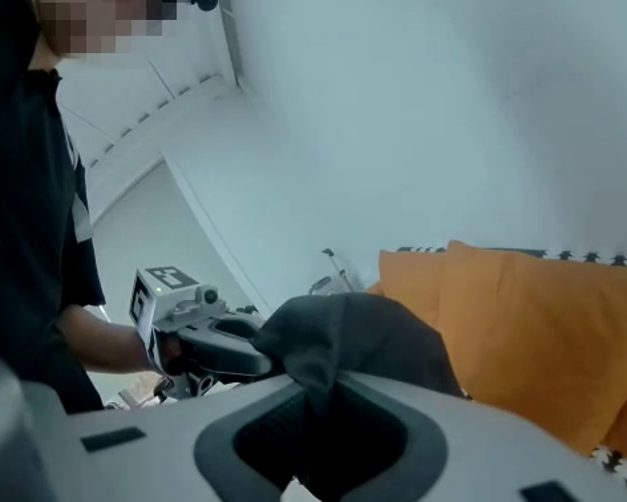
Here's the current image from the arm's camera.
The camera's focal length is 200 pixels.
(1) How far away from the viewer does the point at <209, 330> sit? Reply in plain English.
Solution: Roughly 0.18 metres.
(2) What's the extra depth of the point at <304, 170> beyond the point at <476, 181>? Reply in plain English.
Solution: Just about 1.04 metres.
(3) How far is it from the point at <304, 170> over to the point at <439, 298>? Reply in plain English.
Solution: Around 1.32 metres.
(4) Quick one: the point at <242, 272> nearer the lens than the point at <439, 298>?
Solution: No
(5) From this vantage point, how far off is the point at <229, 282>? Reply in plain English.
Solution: Estimated at 1.81 metres.
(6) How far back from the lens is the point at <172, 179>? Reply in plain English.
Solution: Around 1.71 metres.
